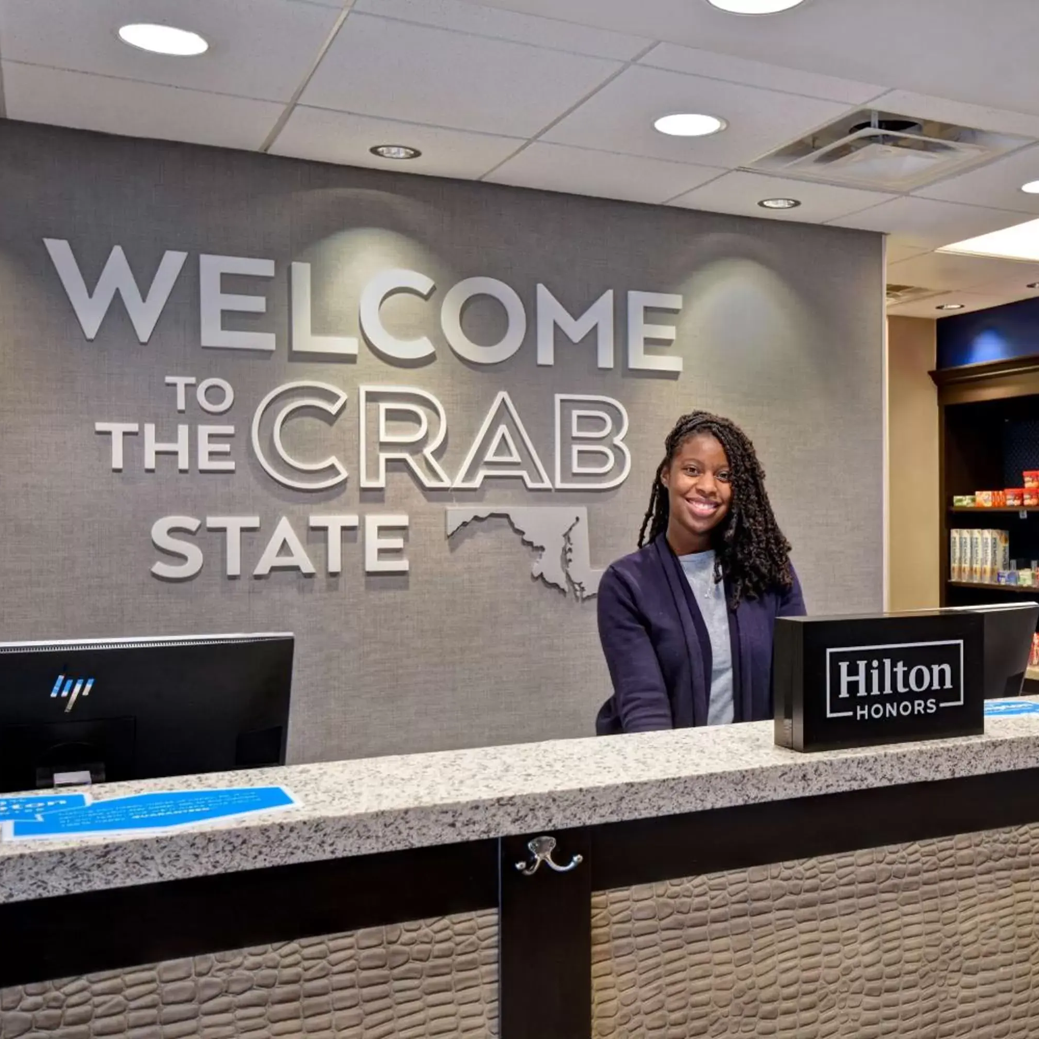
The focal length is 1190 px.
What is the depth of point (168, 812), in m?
1.24
